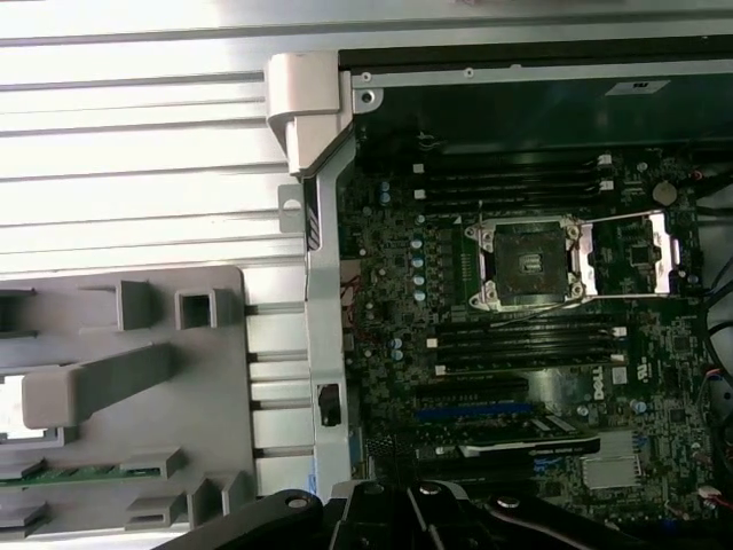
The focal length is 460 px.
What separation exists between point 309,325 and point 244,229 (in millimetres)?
198

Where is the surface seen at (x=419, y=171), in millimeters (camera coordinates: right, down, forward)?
(43, -83, 349)

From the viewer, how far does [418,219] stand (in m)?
0.36

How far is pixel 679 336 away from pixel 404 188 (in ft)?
0.83

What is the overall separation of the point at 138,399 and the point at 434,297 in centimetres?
25.6

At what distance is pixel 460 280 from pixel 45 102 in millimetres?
381

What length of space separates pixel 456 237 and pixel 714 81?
18.3 centimetres

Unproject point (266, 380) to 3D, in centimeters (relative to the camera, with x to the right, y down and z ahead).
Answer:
(-8.2, 8.4, 37.9)

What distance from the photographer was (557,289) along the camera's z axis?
36.2 centimetres

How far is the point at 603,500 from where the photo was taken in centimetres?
36.1

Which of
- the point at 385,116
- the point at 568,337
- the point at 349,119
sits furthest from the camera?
the point at 568,337

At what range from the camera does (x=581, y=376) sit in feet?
1.20

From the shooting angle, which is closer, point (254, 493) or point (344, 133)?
point (344, 133)

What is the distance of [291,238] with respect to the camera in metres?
0.38

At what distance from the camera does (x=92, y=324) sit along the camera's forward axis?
37.1 cm

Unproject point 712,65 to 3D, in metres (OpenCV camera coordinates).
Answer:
(0.169, -0.104, 0.218)

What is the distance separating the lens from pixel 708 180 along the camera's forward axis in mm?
381

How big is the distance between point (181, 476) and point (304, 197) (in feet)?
0.90

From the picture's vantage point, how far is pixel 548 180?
0.36 metres

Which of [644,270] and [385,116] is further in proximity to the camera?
[644,270]

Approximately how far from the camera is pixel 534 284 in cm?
36.2

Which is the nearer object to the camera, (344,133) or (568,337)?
(344,133)

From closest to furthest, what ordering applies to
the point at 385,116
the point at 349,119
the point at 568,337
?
the point at 349,119 → the point at 385,116 → the point at 568,337
